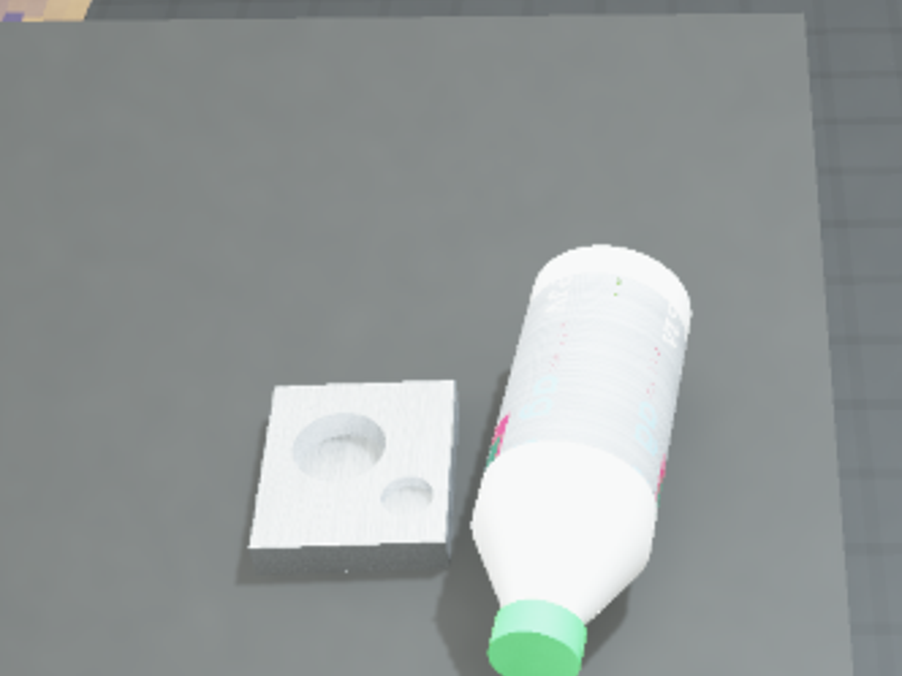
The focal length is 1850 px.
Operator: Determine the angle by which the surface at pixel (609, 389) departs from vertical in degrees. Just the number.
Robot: 68
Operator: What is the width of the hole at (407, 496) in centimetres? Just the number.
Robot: 1.9
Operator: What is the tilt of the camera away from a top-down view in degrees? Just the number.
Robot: 47
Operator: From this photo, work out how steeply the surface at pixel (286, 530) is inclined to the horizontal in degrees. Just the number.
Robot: 1
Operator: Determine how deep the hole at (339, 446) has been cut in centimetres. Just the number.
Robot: 1.2
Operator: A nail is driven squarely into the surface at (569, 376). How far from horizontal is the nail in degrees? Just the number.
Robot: 83
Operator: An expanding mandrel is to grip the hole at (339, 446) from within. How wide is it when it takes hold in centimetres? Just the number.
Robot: 3.5
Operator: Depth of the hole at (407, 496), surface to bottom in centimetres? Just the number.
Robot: 0.6
